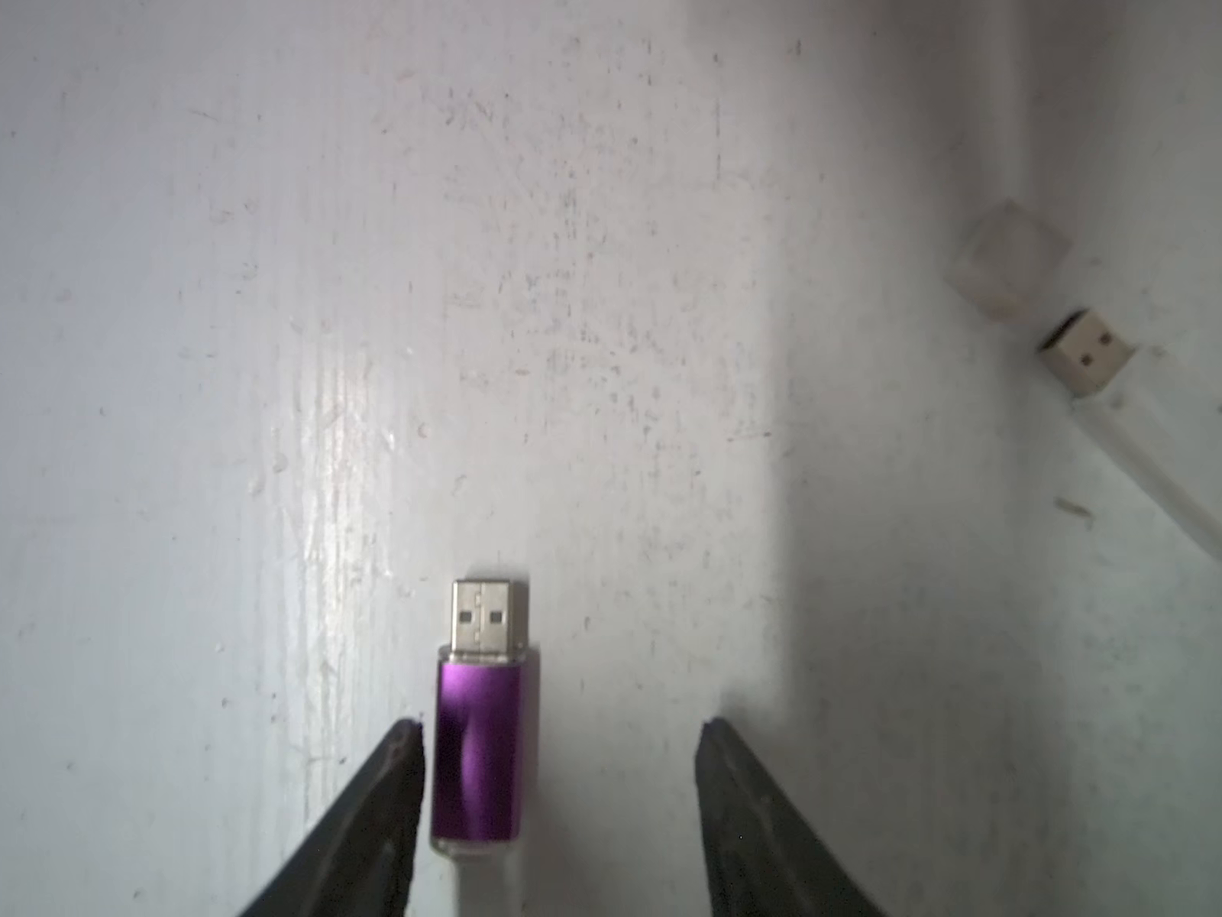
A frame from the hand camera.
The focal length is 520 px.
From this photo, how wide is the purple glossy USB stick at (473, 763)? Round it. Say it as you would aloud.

Two centimetres

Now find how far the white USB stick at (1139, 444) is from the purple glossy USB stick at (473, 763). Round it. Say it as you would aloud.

Fifteen centimetres

